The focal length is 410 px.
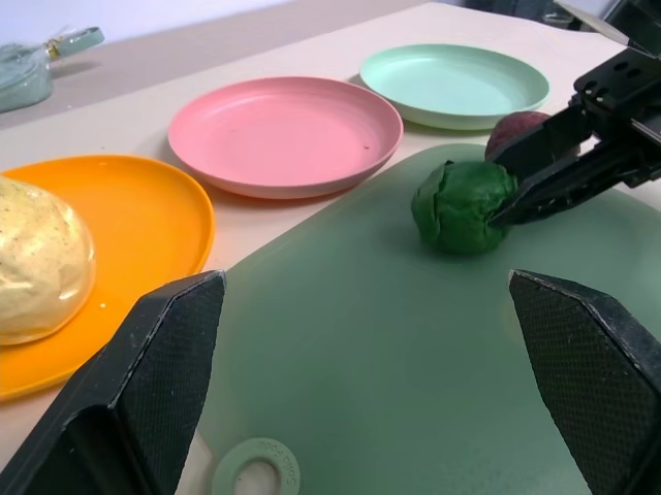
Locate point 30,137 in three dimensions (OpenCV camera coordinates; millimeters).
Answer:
(-277, -104, 376)

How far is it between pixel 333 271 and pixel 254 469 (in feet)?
0.382

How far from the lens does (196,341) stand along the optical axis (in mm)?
82

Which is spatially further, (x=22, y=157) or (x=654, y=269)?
(x=22, y=157)

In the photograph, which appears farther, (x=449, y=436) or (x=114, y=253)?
(x=114, y=253)

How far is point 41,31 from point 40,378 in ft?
1.769

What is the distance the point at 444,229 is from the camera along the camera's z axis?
0.234 meters

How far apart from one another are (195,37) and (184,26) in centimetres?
6.9

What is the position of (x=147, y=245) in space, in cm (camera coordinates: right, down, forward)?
(-11.6, -0.2, 26.1)

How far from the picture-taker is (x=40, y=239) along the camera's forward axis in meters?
0.187

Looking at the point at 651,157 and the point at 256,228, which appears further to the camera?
the point at 256,228

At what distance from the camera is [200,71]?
0.500 meters

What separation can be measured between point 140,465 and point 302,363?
142 mm

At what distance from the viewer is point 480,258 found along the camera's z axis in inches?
9.92

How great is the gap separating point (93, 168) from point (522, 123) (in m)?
0.309

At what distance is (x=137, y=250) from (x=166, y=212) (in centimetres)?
3.6

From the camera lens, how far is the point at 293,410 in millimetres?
183

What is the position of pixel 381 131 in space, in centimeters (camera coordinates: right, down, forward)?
(4.6, -10.4, 35.9)

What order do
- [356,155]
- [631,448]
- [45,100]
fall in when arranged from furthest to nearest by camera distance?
[45,100], [356,155], [631,448]

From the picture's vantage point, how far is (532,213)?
0.227m

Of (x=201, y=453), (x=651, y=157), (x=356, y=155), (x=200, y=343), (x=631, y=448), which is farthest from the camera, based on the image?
(x=356, y=155)

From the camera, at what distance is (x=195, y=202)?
278 millimetres

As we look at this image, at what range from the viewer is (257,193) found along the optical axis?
11.10 inches
